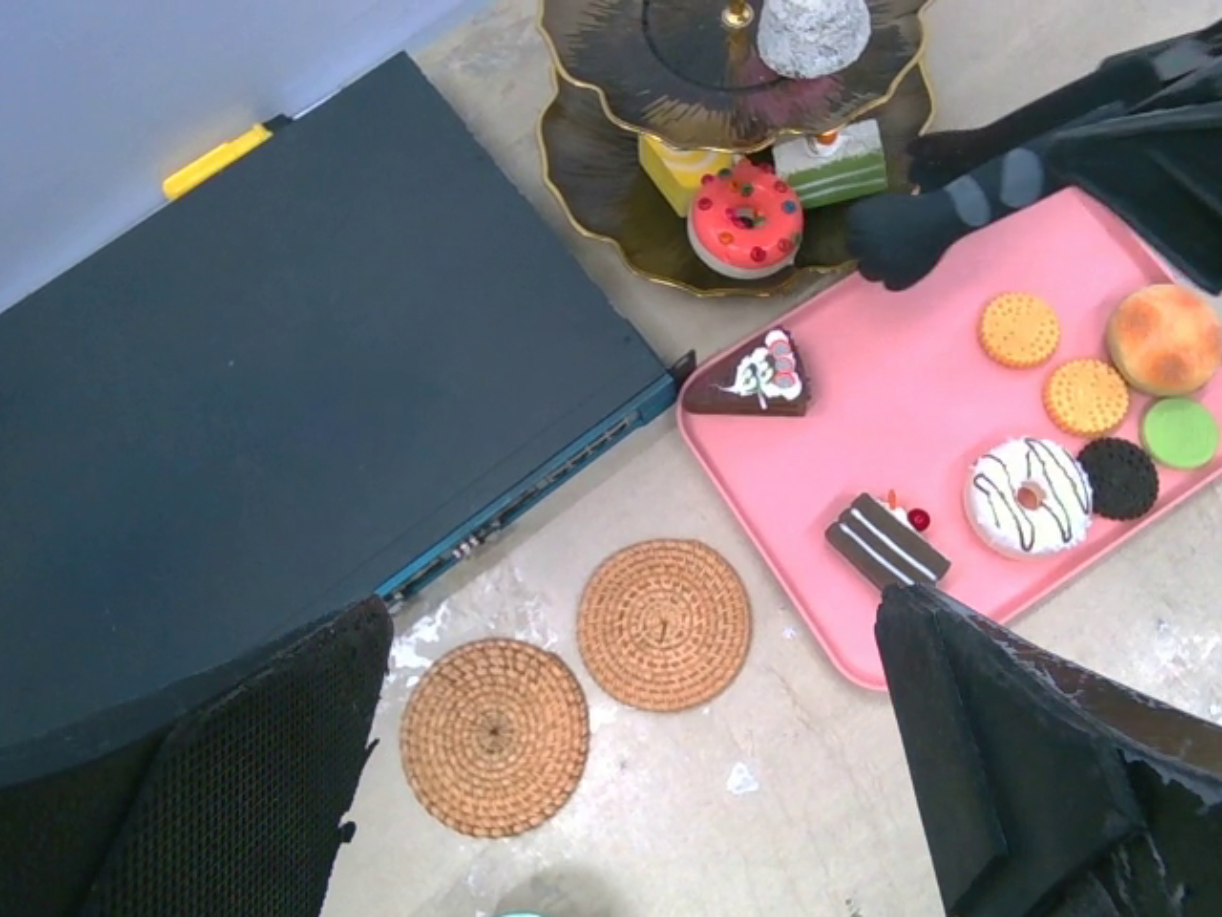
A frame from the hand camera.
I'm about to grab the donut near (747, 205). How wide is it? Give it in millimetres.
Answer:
67 mm
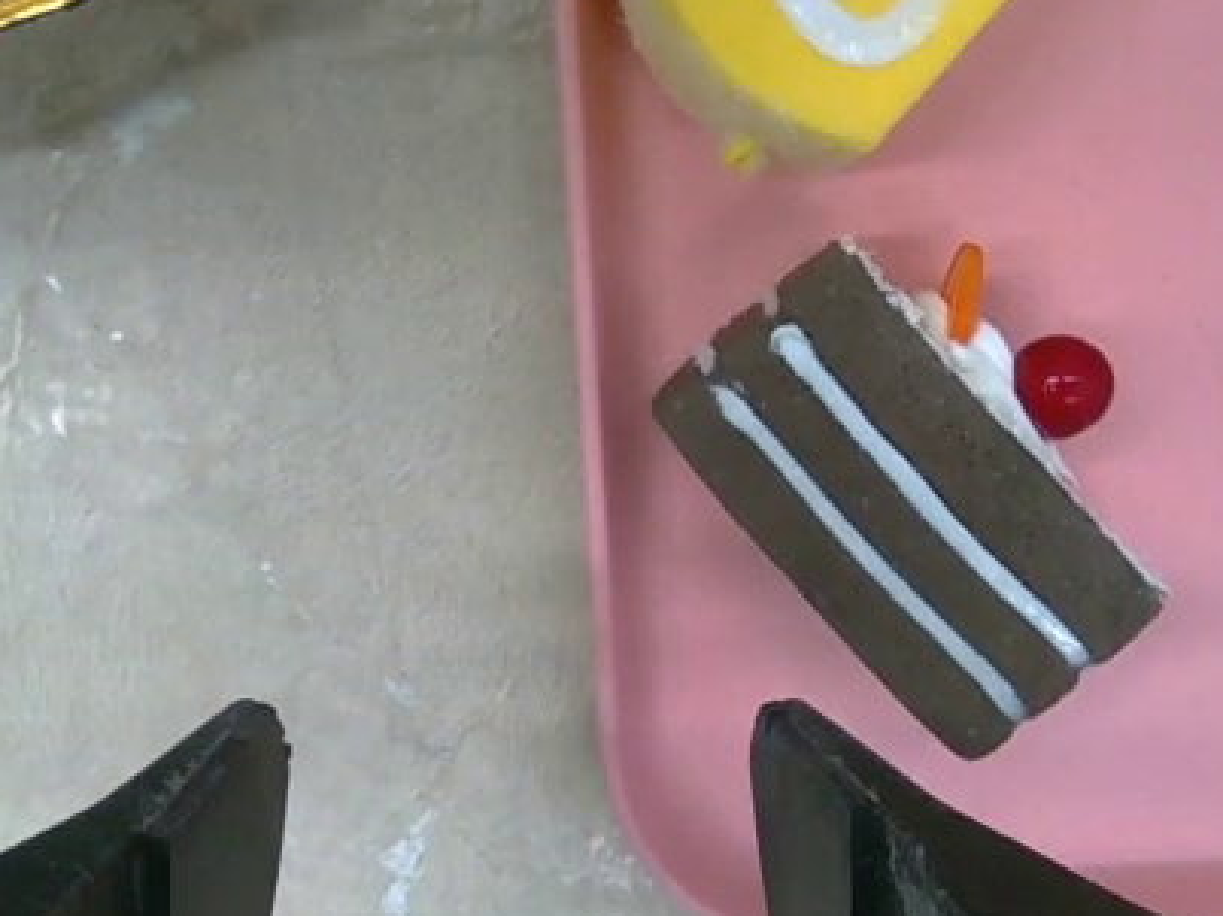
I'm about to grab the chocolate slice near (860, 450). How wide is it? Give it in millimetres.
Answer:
35 mm
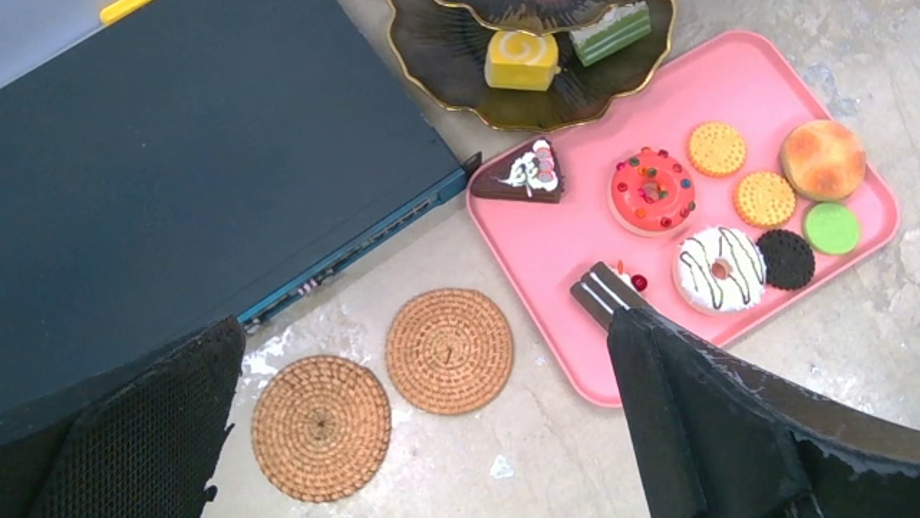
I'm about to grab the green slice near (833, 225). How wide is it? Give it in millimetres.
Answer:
44 mm
